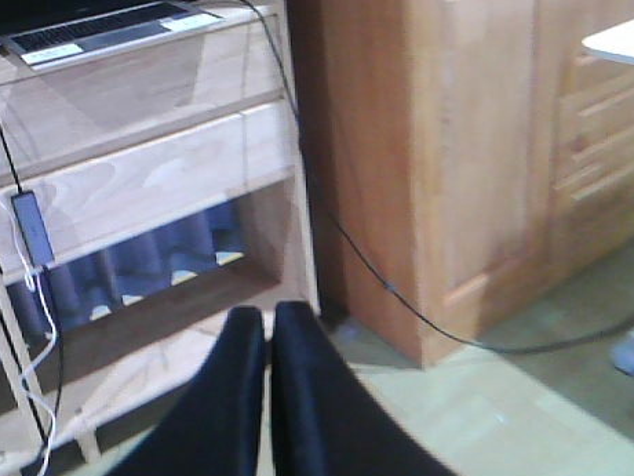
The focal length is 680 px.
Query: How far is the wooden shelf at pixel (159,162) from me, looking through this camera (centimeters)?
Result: Roughly 112.4 centimeters from the viewpoint.
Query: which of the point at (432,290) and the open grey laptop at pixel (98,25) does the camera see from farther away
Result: That's the point at (432,290).
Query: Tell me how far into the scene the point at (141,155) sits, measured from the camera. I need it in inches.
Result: Close to 43.3 inches.
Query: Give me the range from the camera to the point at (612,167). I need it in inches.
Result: 64.9 inches.
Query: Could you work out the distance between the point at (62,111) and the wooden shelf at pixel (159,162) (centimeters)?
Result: Roughly 18.4 centimeters in a straight line.
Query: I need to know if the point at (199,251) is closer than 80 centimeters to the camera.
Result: No.
